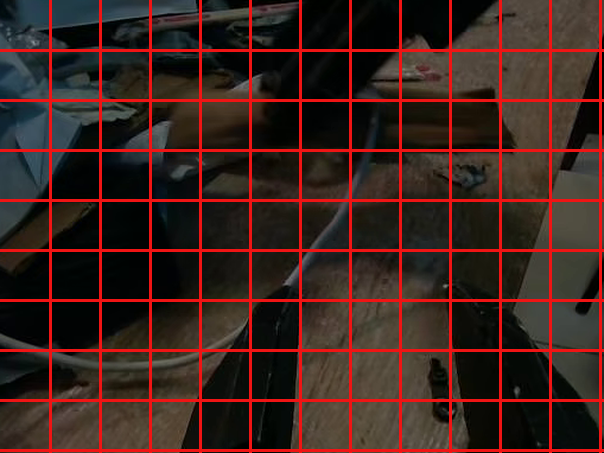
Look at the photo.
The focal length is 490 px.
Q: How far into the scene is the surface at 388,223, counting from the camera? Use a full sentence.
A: In camera coordinates, the surface at 388,223 has a depth of 22.6 cm.
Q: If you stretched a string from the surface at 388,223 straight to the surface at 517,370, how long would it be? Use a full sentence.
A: The real-world distance between the surface at 388,223 and the surface at 517,370 is approximately 15.1 cm.
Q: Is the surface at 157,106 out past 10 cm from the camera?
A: Yes
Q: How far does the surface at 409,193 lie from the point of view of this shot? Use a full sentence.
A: The surface at 409,193 has a depth from the camera of 23.9 cm.
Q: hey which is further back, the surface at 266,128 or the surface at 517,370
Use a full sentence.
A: Seen from the camera, of the surface at 266,128 and the surface at 517,370 the further one is the surface at 266,128.
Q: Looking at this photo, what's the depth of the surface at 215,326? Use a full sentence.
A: The surface at 215,326 appears at a camera distance of 19.5 cm.
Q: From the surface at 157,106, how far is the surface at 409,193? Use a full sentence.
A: The 3D distance between the surface at 157,106 and the surface at 409,193 comes to 13.6 cm.
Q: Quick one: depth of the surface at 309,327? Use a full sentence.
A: From where the picture was taken, the surface at 309,327 is about 19.2 cm away.
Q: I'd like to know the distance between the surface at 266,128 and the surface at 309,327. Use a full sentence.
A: The distance separating the surface at 266,128 and the surface at 309,327 is roughly 8.1 cm.
